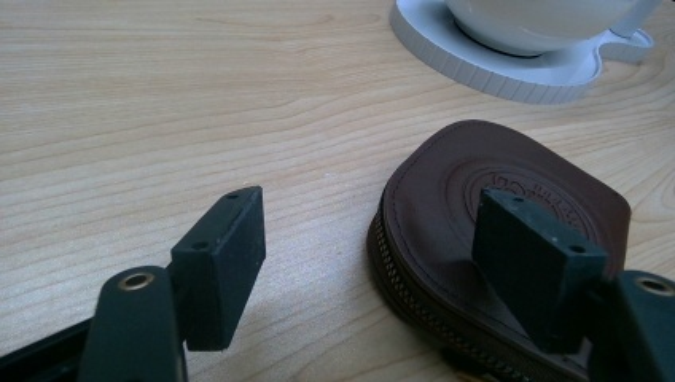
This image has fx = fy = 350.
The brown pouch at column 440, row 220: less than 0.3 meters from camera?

yes

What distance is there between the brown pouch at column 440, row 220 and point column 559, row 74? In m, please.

0.199

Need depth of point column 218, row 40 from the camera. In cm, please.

21.6

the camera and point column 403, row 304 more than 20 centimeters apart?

no

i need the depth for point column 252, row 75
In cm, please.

19.8

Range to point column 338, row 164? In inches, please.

6.5

